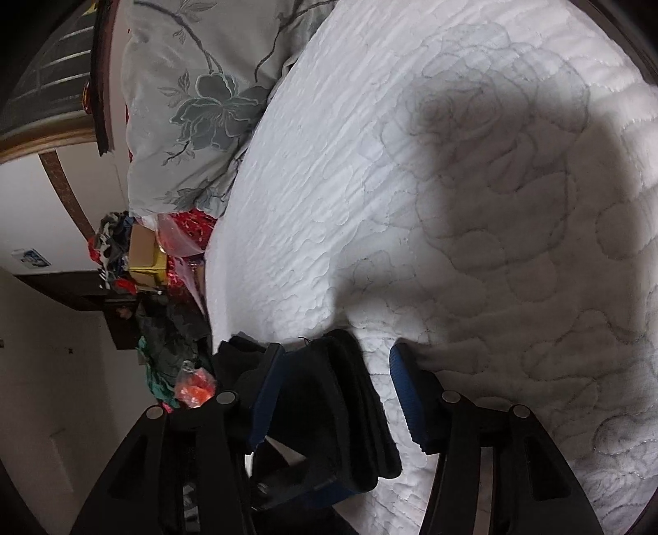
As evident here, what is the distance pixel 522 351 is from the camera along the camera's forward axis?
6.4 cm

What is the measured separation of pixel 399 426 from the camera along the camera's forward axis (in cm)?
11.2

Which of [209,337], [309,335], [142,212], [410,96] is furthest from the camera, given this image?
[209,337]

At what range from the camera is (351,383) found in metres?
0.135

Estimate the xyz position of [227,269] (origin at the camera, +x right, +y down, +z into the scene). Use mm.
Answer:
(-199, -26, 443)

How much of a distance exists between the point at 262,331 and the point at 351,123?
0.234 m

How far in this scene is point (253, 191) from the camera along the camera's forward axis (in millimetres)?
298

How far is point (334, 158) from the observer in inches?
5.91

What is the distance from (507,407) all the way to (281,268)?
20.2cm

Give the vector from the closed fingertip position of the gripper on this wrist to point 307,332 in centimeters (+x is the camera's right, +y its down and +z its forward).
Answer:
(-2.2, 0.1, 6.2)

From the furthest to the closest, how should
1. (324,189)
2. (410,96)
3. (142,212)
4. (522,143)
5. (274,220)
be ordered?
(142,212), (274,220), (324,189), (410,96), (522,143)

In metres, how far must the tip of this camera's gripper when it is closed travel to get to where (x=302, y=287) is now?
0.077

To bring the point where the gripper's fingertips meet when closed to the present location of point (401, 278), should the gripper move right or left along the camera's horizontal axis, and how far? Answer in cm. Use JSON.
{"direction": "right", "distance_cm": 2.8}

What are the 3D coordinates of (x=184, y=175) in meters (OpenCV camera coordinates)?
(-0.283, -0.201, 0.388)

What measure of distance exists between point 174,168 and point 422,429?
0.503 m

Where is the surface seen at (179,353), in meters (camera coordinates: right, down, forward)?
(-0.597, 0.272, 0.829)

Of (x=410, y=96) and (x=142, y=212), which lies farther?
(x=142, y=212)

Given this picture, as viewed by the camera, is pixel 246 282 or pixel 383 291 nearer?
pixel 383 291

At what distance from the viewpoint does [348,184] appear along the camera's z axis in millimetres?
139

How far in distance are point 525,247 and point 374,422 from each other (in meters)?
0.113

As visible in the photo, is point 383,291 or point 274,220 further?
point 274,220

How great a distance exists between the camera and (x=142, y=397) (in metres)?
2.845

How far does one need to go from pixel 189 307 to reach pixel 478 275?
1104 mm

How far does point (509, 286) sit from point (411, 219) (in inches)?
1.97

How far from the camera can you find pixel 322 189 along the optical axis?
16.3cm

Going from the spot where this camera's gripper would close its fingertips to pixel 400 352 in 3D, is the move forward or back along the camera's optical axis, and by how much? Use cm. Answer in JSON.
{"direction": "back", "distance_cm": 2.6}

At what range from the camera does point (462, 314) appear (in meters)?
0.085
